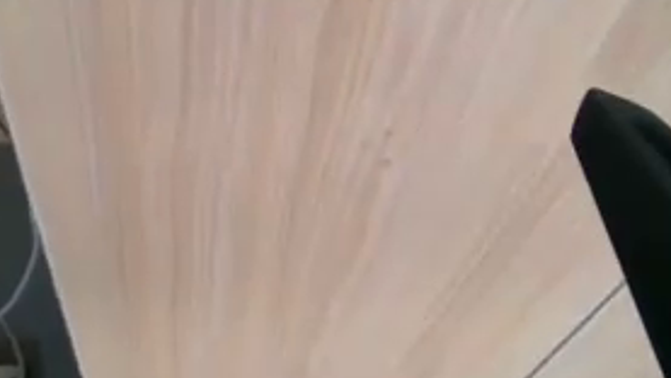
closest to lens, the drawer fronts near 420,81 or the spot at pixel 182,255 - the drawer fronts near 420,81
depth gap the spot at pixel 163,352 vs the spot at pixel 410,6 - 33 centimetres
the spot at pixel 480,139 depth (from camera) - 44 centimetres
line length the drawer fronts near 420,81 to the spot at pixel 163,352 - 40 centimetres
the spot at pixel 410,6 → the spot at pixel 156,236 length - 24 centimetres
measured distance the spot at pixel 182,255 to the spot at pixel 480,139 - 21 centimetres
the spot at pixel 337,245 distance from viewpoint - 53 centimetres
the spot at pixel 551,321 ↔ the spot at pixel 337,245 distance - 23 centimetres
